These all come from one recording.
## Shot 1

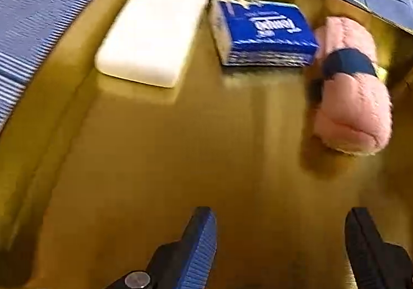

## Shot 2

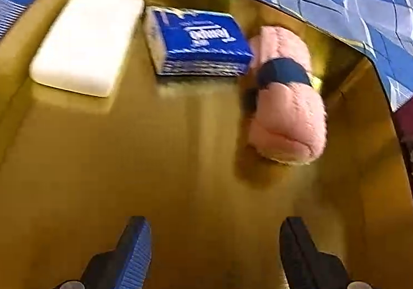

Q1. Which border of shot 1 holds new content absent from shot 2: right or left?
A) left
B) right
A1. A

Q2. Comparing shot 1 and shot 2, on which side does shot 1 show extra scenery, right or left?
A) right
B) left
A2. B

